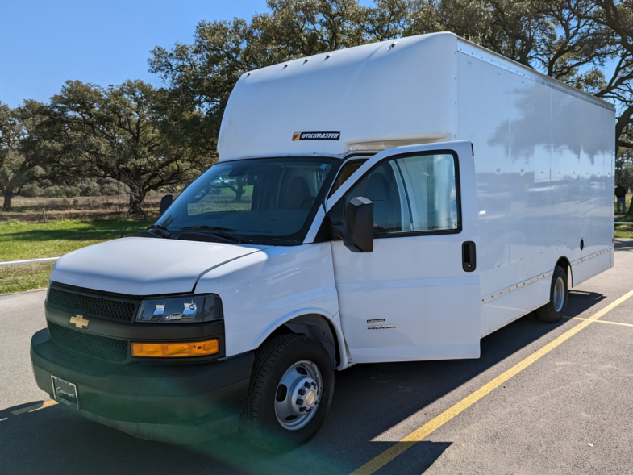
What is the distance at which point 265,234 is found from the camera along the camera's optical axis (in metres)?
3.93

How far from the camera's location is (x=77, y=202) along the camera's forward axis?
44.3 metres

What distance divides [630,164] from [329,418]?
60.1m

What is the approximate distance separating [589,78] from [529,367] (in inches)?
1113

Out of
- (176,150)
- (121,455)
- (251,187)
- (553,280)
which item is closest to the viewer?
(121,455)

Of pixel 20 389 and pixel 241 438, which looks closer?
pixel 241 438

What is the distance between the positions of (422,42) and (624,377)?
3714 mm

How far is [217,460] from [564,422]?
2.70 m

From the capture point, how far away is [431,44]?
4504 mm

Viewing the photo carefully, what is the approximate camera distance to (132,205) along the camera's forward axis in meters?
36.3

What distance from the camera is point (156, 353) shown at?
3137 mm

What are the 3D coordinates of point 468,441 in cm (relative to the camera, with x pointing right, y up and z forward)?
(111, -150, 383)

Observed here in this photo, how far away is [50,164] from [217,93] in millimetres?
17893

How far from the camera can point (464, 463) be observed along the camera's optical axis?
3537 millimetres

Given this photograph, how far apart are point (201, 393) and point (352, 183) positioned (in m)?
1.93

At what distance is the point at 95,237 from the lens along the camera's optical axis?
71.7 ft

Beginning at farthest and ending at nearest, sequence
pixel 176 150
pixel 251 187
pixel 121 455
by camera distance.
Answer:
pixel 176 150 → pixel 251 187 → pixel 121 455

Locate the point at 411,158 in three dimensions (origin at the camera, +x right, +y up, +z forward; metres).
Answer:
(0.79, 0.65, 4.32)

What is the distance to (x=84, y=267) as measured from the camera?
3.59 m

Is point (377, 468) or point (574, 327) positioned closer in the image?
point (377, 468)

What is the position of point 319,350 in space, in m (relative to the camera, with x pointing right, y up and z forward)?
(0.02, -0.82, 3.80)

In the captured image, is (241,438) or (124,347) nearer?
(124,347)

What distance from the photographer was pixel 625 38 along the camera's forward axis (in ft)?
70.8
